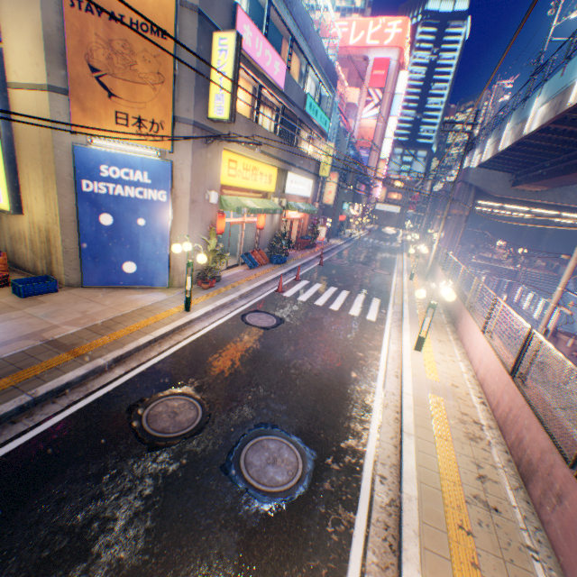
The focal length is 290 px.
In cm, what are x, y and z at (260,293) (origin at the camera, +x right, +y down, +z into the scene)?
(-123, 22, 1252)

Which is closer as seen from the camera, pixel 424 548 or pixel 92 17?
pixel 424 548

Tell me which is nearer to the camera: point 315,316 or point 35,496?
point 35,496

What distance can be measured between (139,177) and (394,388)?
9.79m

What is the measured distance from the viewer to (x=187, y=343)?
786cm

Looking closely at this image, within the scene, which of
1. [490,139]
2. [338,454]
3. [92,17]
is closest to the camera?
[338,454]

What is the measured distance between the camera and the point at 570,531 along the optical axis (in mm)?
3736

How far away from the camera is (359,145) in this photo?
168 feet

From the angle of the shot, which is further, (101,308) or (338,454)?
(101,308)

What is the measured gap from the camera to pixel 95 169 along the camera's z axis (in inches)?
341

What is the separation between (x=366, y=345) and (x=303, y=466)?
206 inches

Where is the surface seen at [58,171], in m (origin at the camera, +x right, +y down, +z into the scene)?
(-6.80, -3.45, 8.52)

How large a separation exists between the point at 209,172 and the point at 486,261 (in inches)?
1356

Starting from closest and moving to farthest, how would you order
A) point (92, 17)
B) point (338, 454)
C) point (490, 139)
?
point (338, 454) → point (92, 17) → point (490, 139)

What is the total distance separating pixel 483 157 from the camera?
2547cm

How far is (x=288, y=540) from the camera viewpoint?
149 inches

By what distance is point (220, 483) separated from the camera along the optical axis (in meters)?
4.35

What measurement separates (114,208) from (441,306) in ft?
46.9

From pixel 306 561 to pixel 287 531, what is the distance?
0.39 metres

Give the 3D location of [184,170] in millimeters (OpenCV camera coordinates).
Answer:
(-3542, -4002, 9812)

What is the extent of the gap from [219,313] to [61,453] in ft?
19.4

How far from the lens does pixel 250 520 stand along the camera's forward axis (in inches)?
155

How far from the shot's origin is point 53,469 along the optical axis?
4.17m
